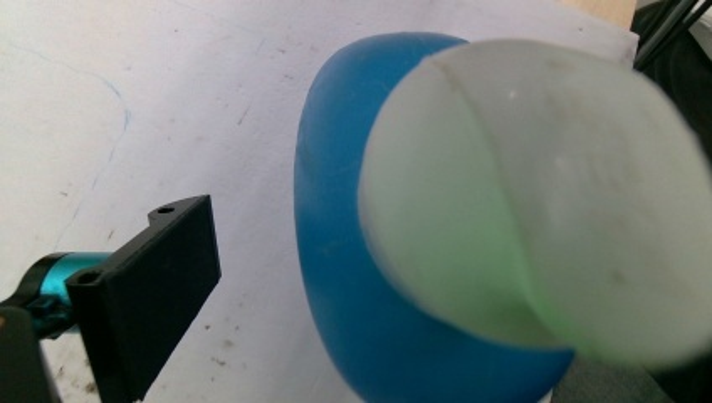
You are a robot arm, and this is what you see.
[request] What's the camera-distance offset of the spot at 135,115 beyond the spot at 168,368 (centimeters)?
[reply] 3.2 centimeters
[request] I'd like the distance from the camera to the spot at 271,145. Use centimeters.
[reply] 23.3 centimeters
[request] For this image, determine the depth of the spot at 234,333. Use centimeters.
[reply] 20.7 centimeters
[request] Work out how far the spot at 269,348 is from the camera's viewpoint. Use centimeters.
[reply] 20.6 centimeters
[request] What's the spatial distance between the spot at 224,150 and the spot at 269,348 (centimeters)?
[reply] 12.3 centimeters
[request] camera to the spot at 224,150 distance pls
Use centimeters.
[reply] 23.1 centimeters
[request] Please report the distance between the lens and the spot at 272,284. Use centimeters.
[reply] 21.4 centimeters
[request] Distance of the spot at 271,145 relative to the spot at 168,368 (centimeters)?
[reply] 14.2 centimeters
